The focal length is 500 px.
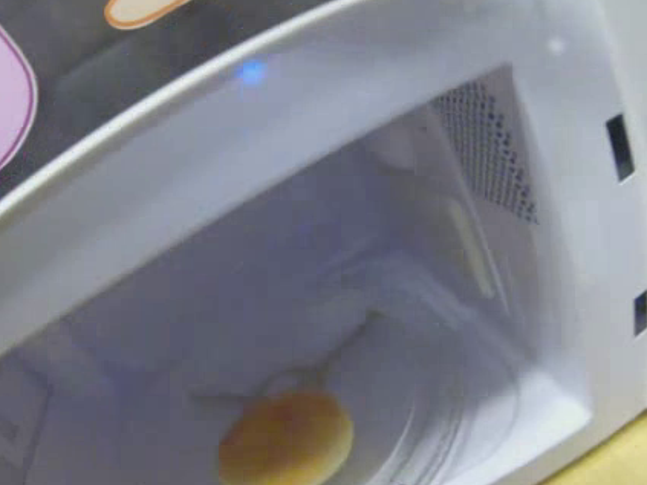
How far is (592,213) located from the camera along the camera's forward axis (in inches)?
5.73

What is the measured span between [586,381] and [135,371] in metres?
0.341

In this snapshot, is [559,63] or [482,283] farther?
[482,283]

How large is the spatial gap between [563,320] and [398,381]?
0.122 metres

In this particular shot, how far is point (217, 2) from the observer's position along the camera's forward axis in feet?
1.471

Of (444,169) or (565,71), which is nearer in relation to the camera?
(565,71)

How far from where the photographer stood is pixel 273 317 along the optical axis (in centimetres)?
38.1

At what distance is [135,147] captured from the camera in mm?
101

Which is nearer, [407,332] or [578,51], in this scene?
[578,51]

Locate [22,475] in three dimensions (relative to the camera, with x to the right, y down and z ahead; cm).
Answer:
(-17.1, 14.8, 21.0)

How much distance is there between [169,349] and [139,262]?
304 mm

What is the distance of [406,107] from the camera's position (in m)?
0.116

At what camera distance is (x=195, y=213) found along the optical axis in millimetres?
112

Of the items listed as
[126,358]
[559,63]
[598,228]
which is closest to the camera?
[559,63]

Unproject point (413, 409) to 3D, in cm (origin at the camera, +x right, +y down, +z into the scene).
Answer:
(5.1, 10.2, 25.0)

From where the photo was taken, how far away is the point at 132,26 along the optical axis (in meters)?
0.434

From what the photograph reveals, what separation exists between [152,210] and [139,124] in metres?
0.023

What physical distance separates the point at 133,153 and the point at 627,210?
0.155m

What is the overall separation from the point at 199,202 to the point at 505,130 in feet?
0.328

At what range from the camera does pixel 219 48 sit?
0.470 meters

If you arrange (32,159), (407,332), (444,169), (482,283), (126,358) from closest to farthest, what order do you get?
1. (444,169)
2. (482,283)
3. (407,332)
4. (126,358)
5. (32,159)

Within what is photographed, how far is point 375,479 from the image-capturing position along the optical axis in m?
0.217

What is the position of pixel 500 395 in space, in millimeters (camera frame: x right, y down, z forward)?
(97, 89, 236)
